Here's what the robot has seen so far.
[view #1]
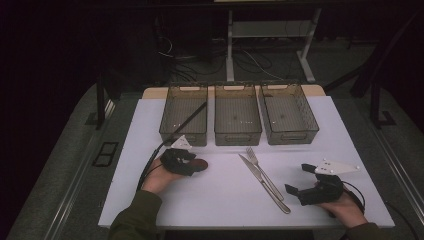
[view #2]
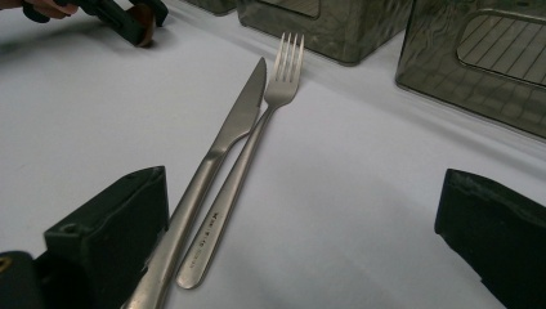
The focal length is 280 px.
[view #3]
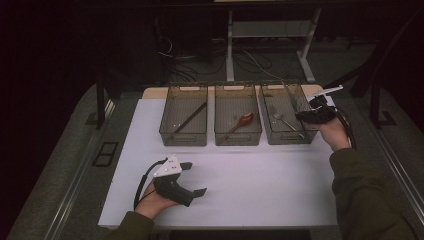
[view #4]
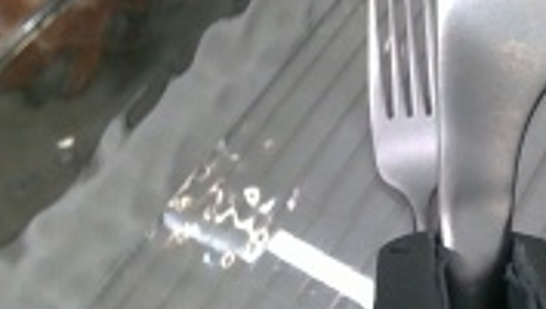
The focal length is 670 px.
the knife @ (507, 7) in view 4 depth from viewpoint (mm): 89
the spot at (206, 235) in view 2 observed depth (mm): 142
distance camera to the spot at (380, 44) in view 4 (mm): 224
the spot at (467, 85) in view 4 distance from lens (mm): 92
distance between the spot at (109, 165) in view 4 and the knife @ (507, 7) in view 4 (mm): 118
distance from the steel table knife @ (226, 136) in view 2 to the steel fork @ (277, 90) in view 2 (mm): 57
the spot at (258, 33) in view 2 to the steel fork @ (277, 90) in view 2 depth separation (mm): 68
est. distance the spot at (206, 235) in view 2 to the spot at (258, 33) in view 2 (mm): 215
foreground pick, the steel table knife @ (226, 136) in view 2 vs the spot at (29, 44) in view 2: steel table knife @ (226, 136) in view 2
